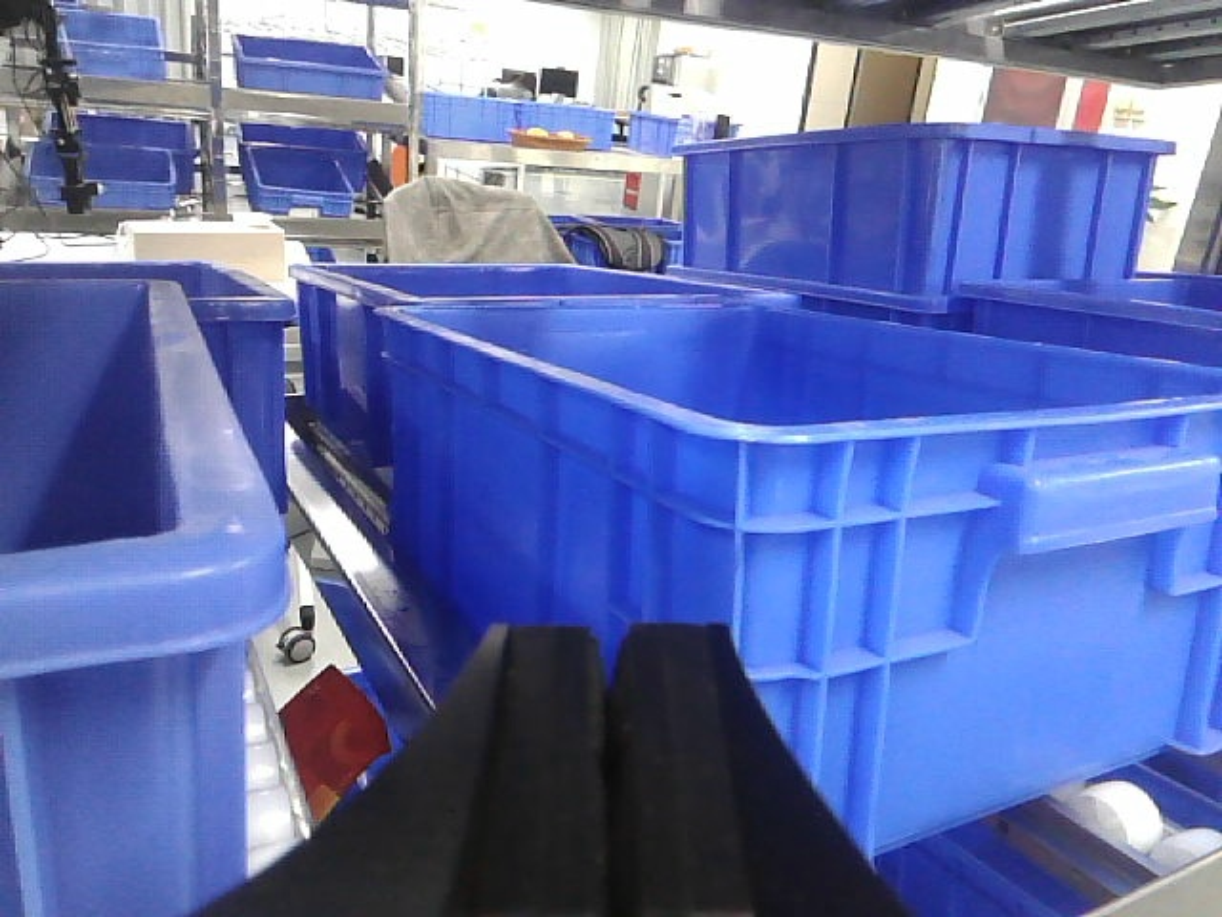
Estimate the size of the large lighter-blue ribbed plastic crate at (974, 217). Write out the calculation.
Actual size ≈ 47.0 cm
Edge pixels: (686, 217), (1144, 217)
Size in pixels = 1144 - 686 = 458 px
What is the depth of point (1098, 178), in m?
0.929
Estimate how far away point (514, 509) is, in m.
0.454
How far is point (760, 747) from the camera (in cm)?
9.0
